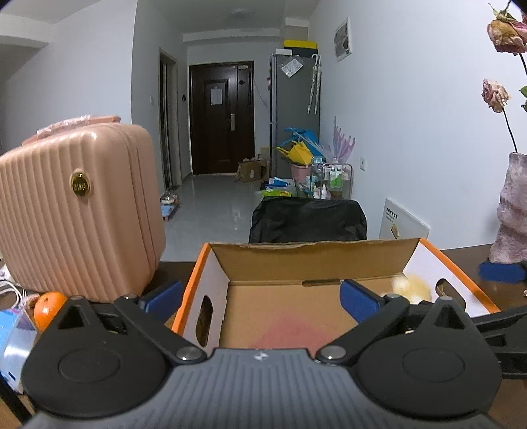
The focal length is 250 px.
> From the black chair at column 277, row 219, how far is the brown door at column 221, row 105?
3.739 m
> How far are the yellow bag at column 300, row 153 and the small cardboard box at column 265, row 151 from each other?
2.104 m
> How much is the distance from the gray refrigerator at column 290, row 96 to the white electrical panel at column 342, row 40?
1.007 m
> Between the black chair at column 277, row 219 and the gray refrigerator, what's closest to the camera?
the black chair
